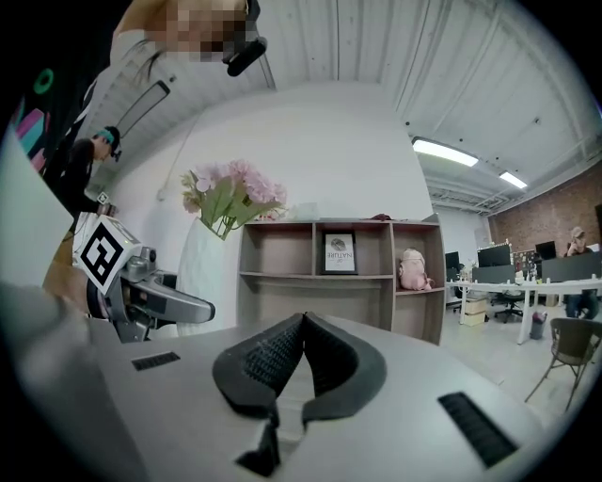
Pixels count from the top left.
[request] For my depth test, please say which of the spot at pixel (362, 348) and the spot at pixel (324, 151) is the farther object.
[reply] the spot at pixel (324, 151)
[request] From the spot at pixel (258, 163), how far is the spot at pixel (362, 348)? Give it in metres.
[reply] 0.619 meters
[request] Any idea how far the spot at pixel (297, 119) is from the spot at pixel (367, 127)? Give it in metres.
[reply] 0.335 meters
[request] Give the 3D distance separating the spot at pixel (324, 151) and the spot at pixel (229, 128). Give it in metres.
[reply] 0.499 meters
